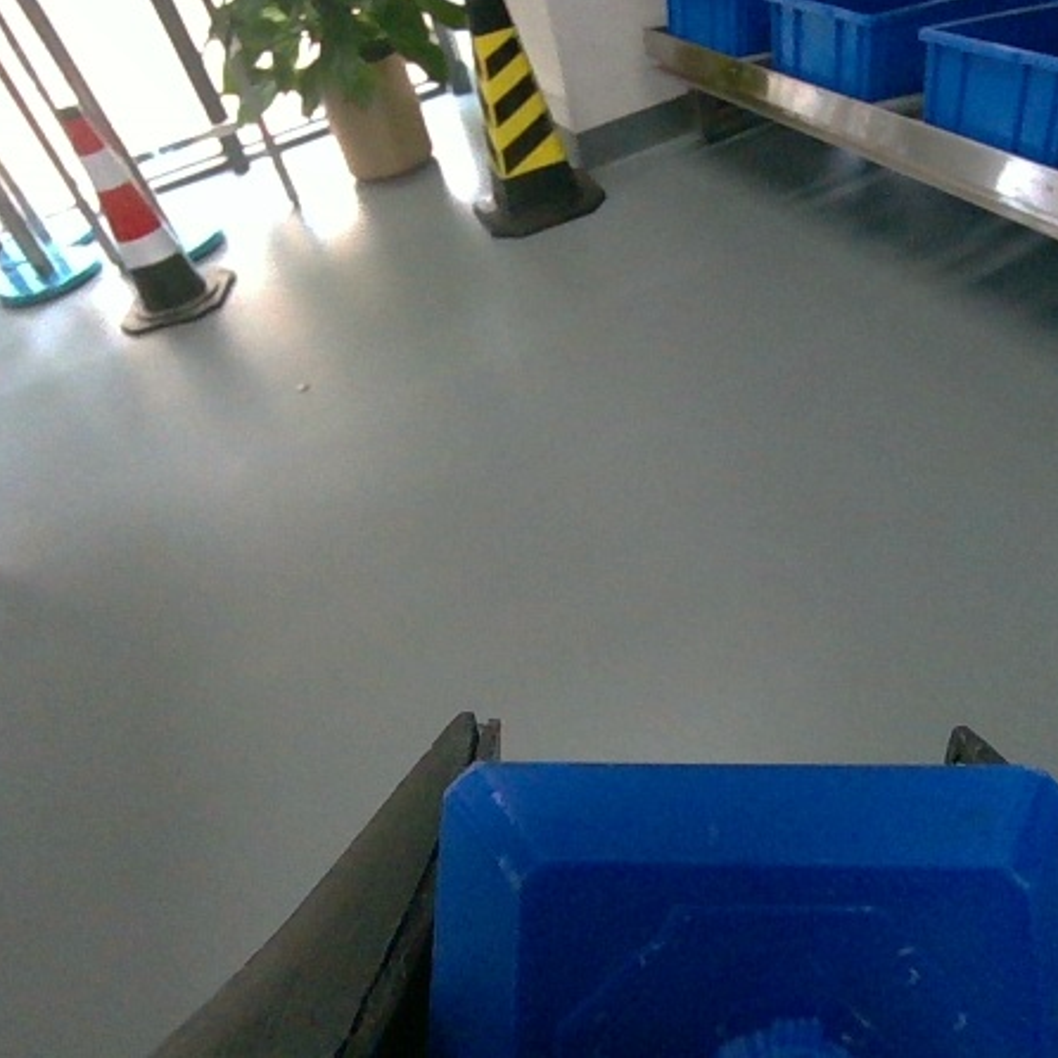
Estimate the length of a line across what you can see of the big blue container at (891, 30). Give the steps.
Actual span ≈ 56.4 cm
Opposite edges: (774, 55), (1041, 0)
Span in pixels = √((1041 − 774)² + (55 − 0)²) = 273 px
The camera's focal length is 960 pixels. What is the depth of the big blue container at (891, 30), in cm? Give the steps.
Distance from the camera = focal length × actual span / span in pixels = 960 × 56.4 / 273 = 198.3 cm
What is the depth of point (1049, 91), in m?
1.51
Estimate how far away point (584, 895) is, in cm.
6.2
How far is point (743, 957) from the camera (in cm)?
6.2
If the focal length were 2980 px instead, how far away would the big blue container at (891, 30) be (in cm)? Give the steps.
Distance from the camera = focal length × actual span / span in pixels = 2980 × 56.4 / 273 = 615.6 cm
